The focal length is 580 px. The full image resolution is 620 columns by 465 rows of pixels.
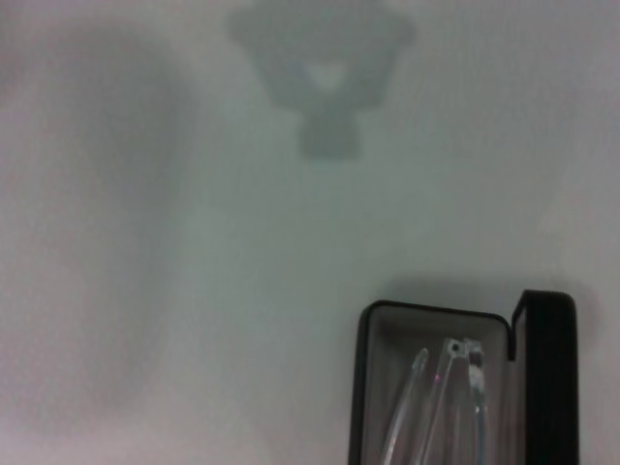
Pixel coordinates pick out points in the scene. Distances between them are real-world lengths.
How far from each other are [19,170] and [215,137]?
8.5 centimetres

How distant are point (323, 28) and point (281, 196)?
88 millimetres

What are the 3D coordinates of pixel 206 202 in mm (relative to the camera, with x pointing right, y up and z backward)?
(-49, 14, -262)

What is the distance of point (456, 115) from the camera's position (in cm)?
28.3

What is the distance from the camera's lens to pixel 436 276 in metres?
0.26

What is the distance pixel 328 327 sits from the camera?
258 millimetres

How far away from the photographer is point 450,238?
268 mm

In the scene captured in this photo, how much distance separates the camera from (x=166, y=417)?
0.24 meters

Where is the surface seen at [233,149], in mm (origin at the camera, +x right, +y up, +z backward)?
(-38, 39, -268)

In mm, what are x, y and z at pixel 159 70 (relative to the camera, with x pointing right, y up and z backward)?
(-73, 76, -274)

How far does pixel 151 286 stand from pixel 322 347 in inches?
3.07

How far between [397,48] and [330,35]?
0.03 meters

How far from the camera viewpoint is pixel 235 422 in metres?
0.25

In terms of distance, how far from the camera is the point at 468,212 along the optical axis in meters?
0.27

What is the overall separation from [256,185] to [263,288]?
0.05 meters

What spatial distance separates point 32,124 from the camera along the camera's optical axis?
0.862 feet

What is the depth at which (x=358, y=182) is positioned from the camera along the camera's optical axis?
0.888ft

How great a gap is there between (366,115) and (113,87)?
117mm
